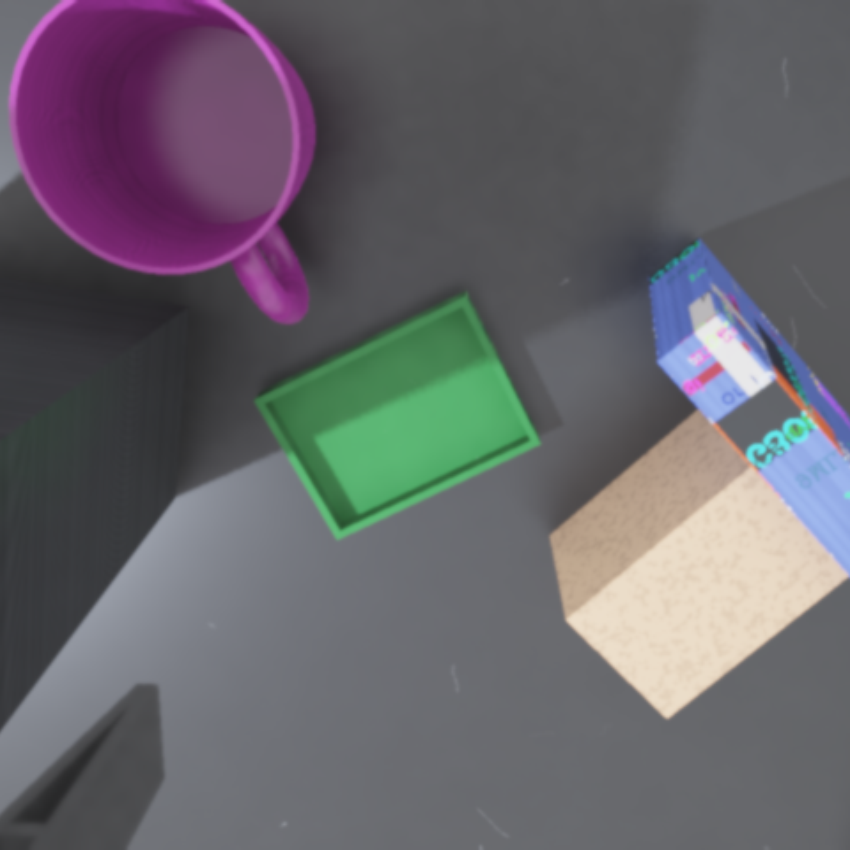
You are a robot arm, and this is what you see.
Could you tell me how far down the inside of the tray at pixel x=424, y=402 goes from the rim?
approximately 0.9 centimeters
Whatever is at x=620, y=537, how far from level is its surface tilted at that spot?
approximately 90°
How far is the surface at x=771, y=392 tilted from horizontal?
approximately 10°
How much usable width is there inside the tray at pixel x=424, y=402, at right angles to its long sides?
approximately 6.0 centimeters
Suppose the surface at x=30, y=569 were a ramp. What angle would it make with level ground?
approximately 90°
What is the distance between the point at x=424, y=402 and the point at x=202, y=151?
approximately 12.4 centimeters
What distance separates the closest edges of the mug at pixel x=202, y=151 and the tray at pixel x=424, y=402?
approximately 3.1 centimeters
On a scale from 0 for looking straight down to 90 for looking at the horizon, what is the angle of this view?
approximately 18°
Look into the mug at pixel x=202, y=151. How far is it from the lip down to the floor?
approximately 7.0 centimeters
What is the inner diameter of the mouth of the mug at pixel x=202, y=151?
approximately 8.0 centimeters
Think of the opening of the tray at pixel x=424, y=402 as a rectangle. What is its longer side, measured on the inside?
approximately 8.6 centimeters
